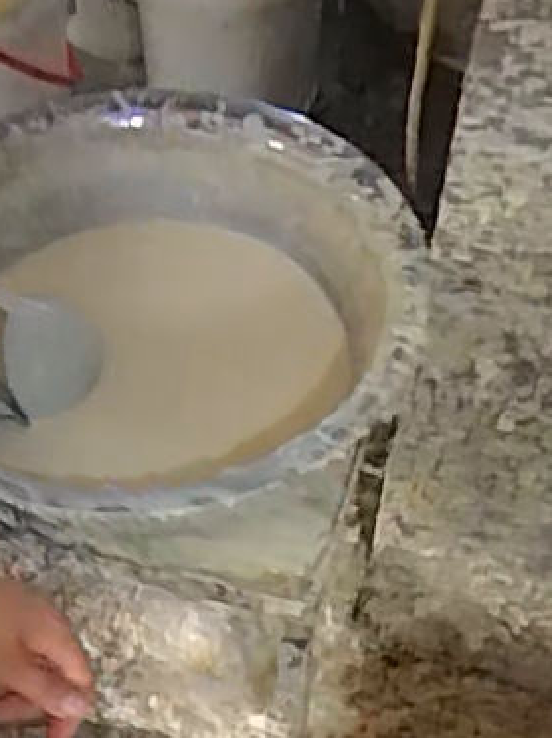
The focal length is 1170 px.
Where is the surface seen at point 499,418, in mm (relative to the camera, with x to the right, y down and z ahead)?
(184, 43, 983)

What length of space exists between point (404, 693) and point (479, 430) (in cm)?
38.7

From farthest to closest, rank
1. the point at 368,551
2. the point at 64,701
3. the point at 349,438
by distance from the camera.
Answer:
the point at 368,551 > the point at 349,438 > the point at 64,701

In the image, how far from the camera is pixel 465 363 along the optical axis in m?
0.958

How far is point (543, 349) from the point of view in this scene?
91.7 cm

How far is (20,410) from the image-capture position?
2.973 ft

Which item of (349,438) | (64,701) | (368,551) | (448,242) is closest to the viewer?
(64,701)

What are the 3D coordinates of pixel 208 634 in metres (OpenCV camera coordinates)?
(-0.068, 0.268, 1.159)

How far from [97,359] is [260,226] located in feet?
0.651

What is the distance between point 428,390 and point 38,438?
1.065 feet

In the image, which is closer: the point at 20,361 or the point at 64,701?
the point at 64,701

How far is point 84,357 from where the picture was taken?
90.0 cm

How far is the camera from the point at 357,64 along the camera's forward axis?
196.9 cm

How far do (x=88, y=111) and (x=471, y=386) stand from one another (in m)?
0.381

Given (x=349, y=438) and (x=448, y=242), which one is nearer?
(x=349, y=438)

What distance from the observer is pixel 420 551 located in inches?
45.71

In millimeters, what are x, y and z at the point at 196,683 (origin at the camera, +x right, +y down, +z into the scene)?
(-77, 306, 1109)

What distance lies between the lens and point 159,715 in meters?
1.099

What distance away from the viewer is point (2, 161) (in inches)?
38.06

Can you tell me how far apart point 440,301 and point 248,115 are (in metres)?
0.223

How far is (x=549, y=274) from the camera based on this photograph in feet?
2.822

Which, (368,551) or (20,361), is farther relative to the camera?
(368,551)

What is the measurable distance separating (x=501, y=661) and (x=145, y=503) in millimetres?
615
